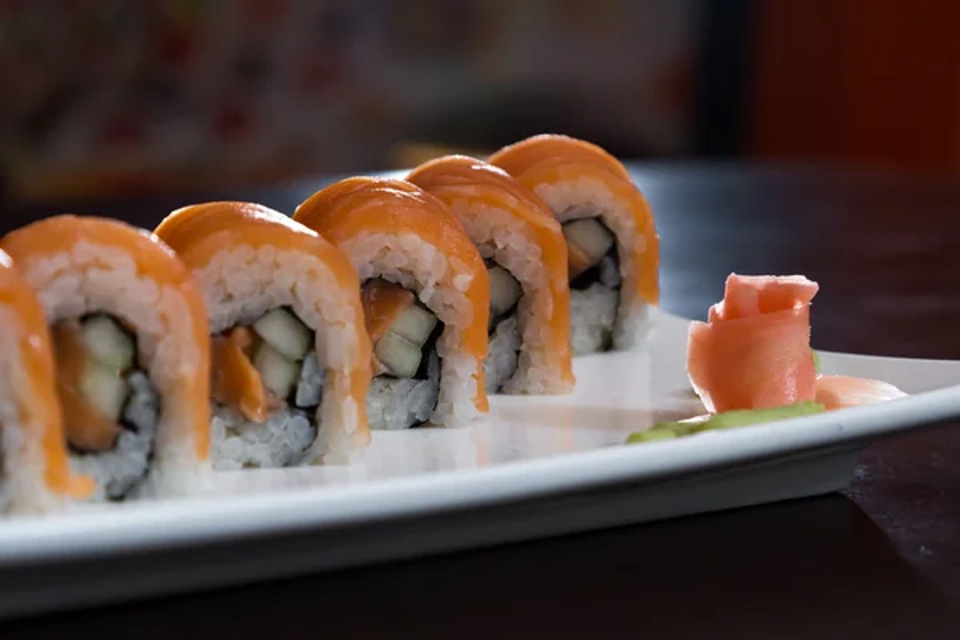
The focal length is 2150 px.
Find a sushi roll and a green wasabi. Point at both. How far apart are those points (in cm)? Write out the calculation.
Sushi roll: pixel (276, 336), depth ≈ 38.3 cm
Green wasabi: pixel (724, 421), depth ≈ 37.9 cm
Gap across the image ≈ 8.1 cm
Depth gap = 38.3 − 37.9 = 0.4 cm
Straight-line distance = √(gap across the image² + depth gap²) = √(8.1² + 0.4²) = 8.1 cm
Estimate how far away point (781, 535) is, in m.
0.348
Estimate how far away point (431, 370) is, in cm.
41.3
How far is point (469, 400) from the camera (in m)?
0.410
